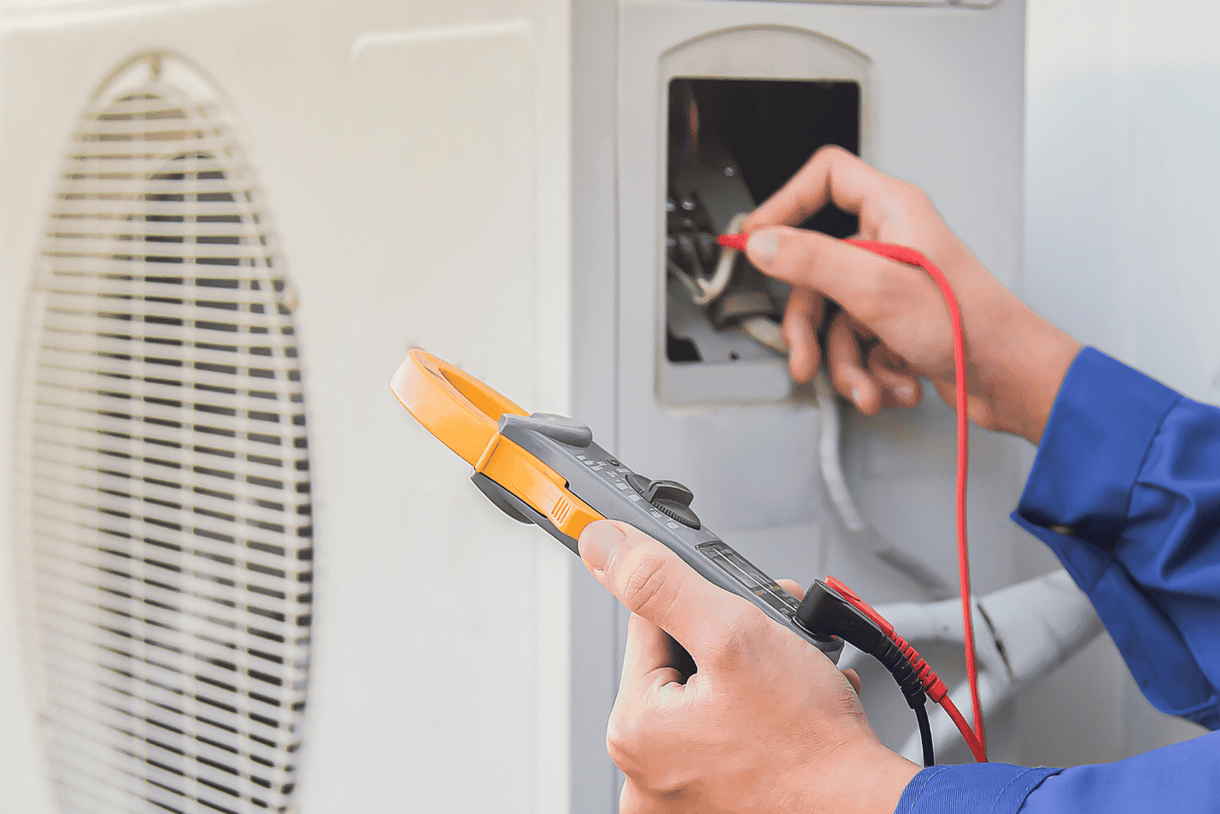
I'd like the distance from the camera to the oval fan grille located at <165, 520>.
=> That's 1.075 m.
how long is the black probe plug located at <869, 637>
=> Around 0.056 m long.
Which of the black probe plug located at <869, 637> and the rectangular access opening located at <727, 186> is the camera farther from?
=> Probably the rectangular access opening.
